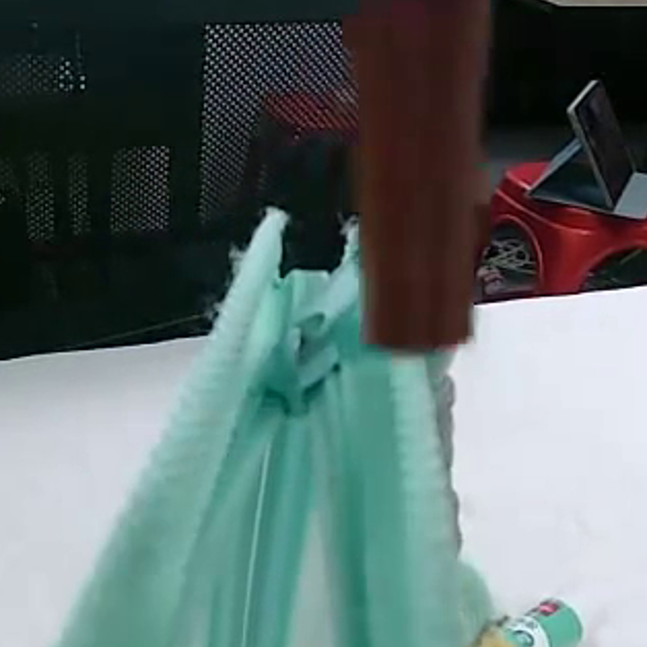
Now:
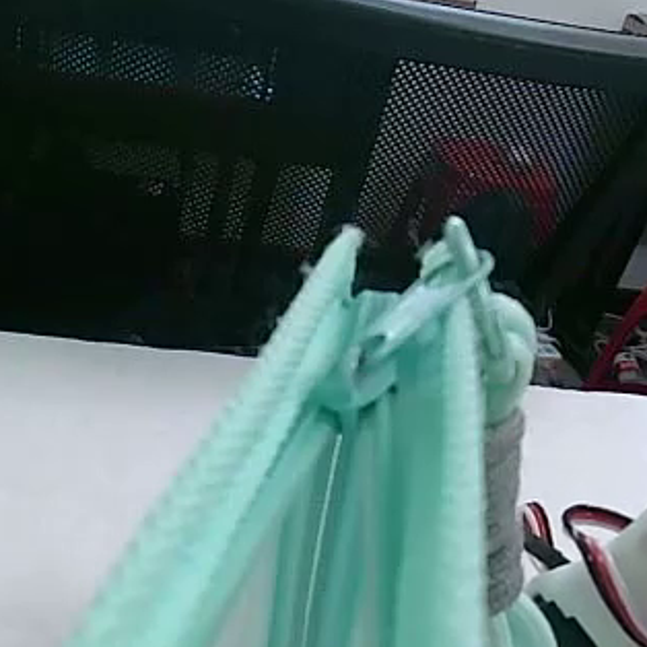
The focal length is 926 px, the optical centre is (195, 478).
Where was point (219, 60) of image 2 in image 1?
[27, 59]
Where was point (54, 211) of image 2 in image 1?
out of view
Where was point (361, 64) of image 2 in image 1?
[169, 37]
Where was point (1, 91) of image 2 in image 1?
out of view
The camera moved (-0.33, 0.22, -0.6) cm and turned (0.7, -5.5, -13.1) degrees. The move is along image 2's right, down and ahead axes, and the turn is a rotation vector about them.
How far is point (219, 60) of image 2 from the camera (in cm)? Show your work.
Match in image 1: (27, 59)
Lens distortion: small
Corrected for the turn = (27, 59) rotated by (-0.7, 5.5, 13.1) degrees = (214, 59)
Shift in x = 214 - 219 = -5 px, too small to triangulate
Depth by eye ≈ 56.6 cm
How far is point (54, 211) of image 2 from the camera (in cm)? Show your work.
Match in image 1: out of view, so can't triangulate
Depth by eye ≈ 66.4 cm
